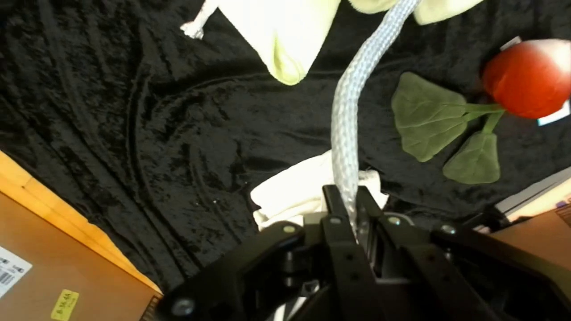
Prompt: If a robot asked for the rightmost of the red ball and the green leaf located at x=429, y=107 picked the red ball, did it make a mistake?
Response: no

Prompt: To push the green leaf aside, should the gripper travel along the left or right part of the frame?
Response: right

Prompt: Sorting the image centre and the cardboard box located at x=72, y=288 by x ascending, which comes first, the object or the centre?
Response: the object

Prompt: If the red ball were pushed directly toward the centre of the photo, which way would it move in the image, left or right?
Response: left

